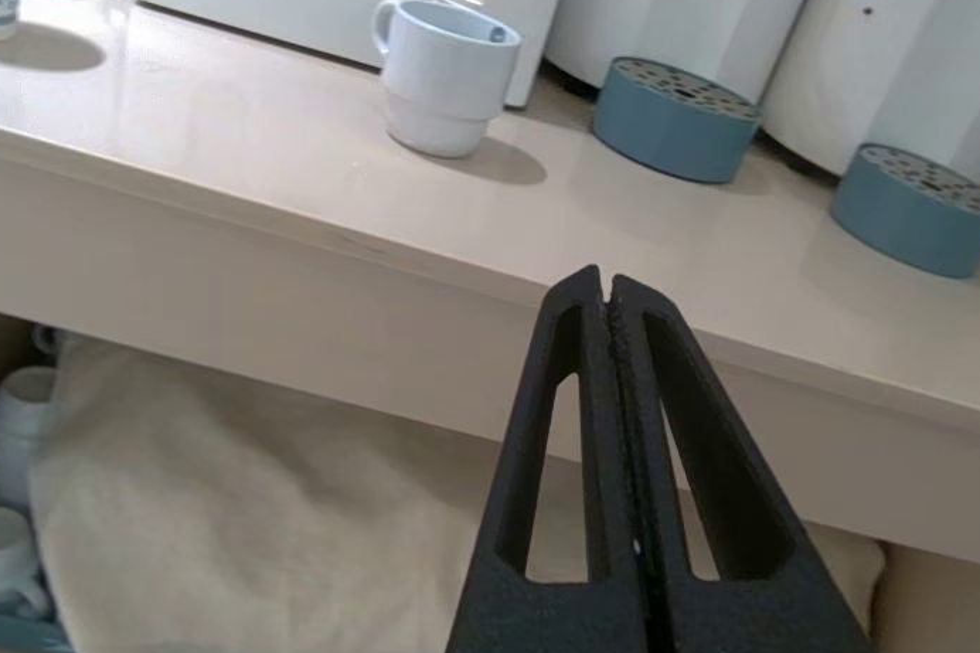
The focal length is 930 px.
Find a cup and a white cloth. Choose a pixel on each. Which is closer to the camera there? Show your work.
Cup: at (446, 46), depth ≈ 51.3 cm
White cloth: at (258, 513), depth ≈ 71.5 cm
Depths: 51.3 < 71.5
Answer: cup
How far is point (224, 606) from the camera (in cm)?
70.7
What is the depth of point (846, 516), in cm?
53.6
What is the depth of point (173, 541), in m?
0.701
